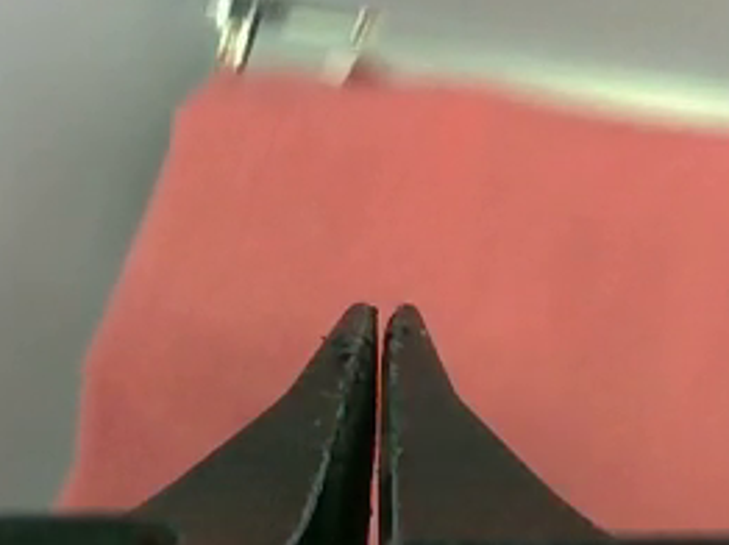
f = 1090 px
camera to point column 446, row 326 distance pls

From the lens, point column 446, row 326 is about 25 cm away.

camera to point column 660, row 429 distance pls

From the lens, point column 660, row 429 is about 23 cm away.

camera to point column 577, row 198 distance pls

From the lens, point column 577, row 198 is about 25 cm away.

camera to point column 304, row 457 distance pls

From the lens, point column 304, row 457 is about 10 cm away.

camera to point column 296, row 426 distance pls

From the lens, point column 296, row 426 is about 11 cm away.

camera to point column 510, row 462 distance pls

From the lens, point column 510, row 462 is about 10 cm away.

